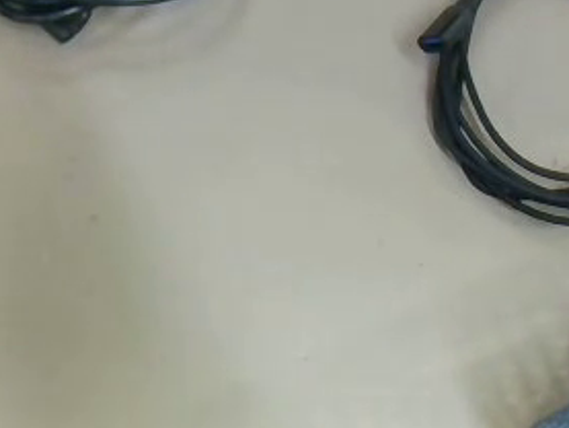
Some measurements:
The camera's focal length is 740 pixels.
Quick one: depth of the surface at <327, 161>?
0.372m
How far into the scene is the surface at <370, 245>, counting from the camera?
0.366m
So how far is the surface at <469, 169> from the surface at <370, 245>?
0.066m
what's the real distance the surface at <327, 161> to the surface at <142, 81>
0.101m
